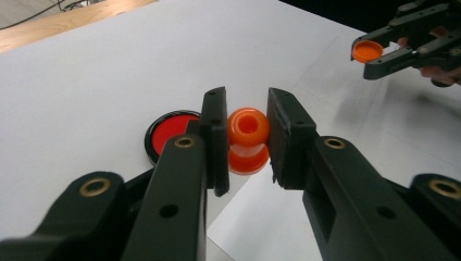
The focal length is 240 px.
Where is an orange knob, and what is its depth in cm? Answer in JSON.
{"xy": [247, 122], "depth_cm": 10.1}
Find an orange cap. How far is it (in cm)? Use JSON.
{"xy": [366, 51], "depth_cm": 23.7}
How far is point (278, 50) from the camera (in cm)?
35.8
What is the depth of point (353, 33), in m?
0.43
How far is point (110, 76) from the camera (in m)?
0.27
